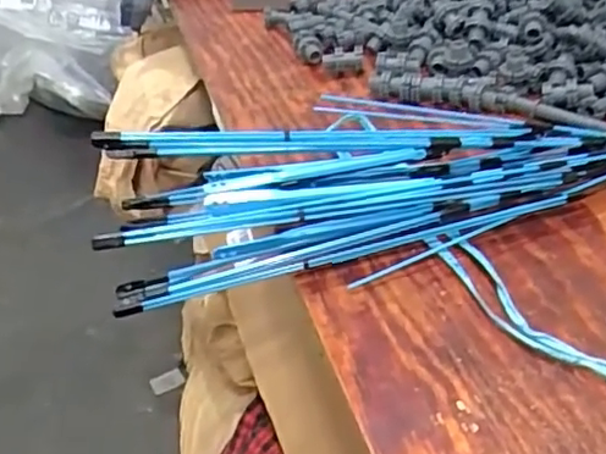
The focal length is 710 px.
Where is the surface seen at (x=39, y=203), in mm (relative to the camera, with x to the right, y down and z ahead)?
(-746, -68, 2042)

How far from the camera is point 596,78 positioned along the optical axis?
580 millimetres

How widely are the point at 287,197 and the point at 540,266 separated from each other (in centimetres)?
16.6

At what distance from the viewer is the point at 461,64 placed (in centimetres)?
62.5

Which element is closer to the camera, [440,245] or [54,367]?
[440,245]

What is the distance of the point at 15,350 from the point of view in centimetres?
156.6

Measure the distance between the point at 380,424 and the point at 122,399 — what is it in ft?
3.735

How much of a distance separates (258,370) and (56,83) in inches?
72.91

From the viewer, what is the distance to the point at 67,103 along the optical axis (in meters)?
2.295

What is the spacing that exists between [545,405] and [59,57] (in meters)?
2.181

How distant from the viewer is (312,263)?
1.503 ft

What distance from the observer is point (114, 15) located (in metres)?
2.406

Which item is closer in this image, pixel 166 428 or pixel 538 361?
pixel 538 361

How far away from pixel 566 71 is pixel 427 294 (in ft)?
0.878

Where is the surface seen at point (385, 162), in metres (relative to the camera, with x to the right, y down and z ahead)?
(0.055, -0.043, 0.473)

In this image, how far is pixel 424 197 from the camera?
46.6cm

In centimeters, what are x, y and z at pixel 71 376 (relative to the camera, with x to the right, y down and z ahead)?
(-47.1, 30.5, 146.6)

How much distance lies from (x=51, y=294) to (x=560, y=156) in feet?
4.840

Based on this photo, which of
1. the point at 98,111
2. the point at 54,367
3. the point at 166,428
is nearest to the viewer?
the point at 166,428

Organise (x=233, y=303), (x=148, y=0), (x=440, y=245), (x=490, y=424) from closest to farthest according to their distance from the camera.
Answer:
(x=490, y=424)
(x=440, y=245)
(x=233, y=303)
(x=148, y=0)

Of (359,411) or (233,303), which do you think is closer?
(359,411)

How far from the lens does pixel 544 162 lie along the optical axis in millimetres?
471

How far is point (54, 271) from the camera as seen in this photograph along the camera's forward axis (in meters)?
1.797
